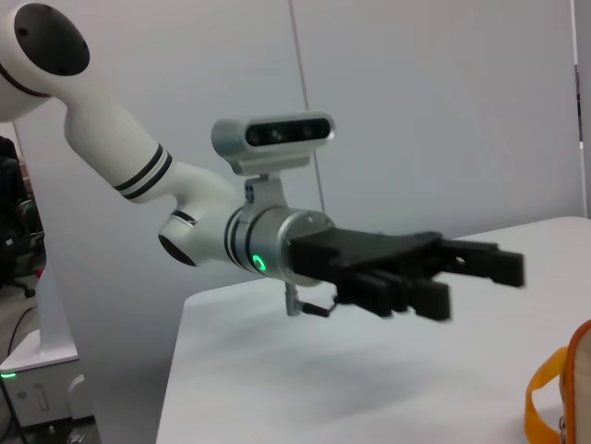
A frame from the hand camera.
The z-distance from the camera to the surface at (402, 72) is 0.866 meters.
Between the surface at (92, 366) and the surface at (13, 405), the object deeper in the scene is the surface at (13, 405).
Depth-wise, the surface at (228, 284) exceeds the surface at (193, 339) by 0.180 meters.
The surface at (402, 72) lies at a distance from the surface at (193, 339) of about 0.504 meters.
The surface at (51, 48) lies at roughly 0.487 meters from the camera.
